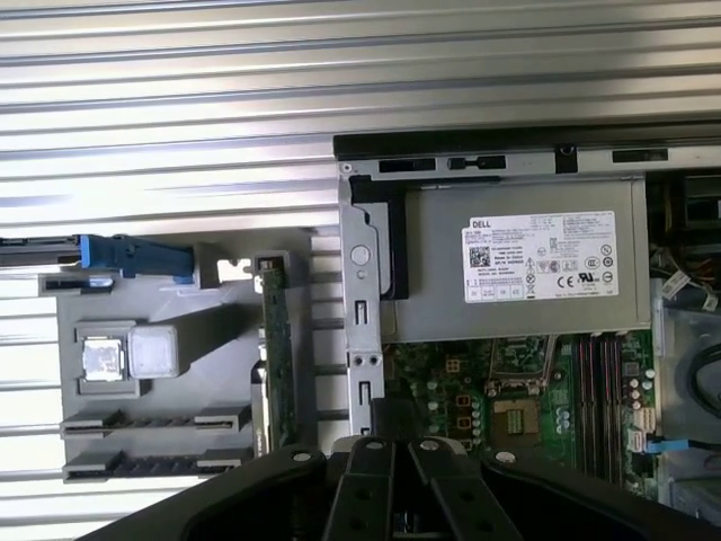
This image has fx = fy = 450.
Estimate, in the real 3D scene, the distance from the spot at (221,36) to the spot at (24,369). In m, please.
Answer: Roughly 0.334 meters.
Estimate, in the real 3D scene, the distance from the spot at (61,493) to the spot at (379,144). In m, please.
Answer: Roughly 0.408 meters.
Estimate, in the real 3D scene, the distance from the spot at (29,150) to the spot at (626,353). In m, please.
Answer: Roughly 0.535 meters.
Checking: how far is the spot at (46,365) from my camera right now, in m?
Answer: Close to 0.382 meters.
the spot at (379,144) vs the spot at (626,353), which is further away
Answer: The spot at (626,353) is more distant.
